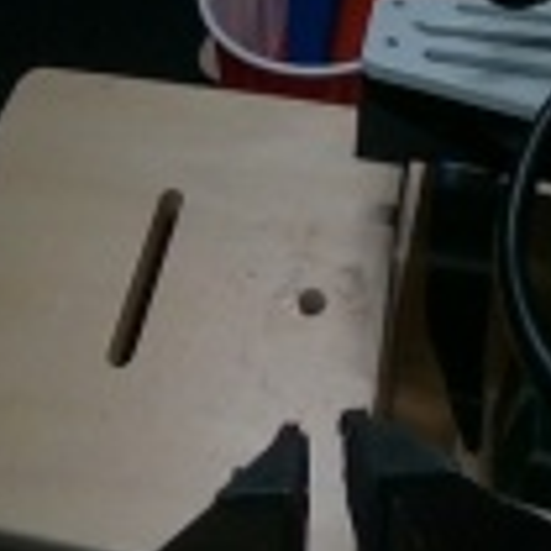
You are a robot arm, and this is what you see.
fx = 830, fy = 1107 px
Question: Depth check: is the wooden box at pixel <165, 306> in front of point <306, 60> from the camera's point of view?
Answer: Yes

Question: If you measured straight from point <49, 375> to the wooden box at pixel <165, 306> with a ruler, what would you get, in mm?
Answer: 35 mm

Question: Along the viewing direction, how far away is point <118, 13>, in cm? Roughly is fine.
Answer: 49 cm

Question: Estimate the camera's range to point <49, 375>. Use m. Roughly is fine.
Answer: 0.23 m

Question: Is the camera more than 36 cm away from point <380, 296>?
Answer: No

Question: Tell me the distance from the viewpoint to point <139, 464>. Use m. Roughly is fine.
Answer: 0.21 m

